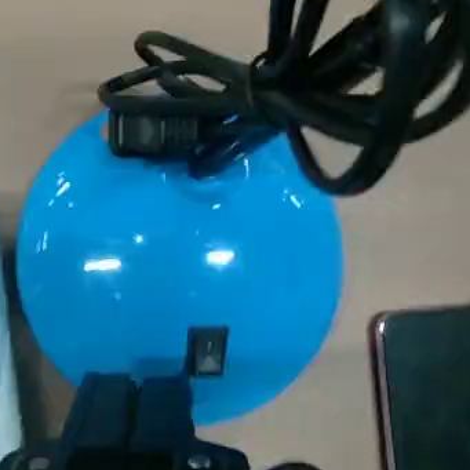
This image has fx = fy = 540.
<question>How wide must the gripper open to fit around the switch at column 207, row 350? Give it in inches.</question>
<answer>About 0.6 in.</answer>
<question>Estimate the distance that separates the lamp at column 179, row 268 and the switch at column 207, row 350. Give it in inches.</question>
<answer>About 1.6 in.</answer>
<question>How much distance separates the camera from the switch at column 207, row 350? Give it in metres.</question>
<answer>About 0.193 m.</answer>
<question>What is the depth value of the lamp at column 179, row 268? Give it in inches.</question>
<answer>About 8.6 in.</answer>
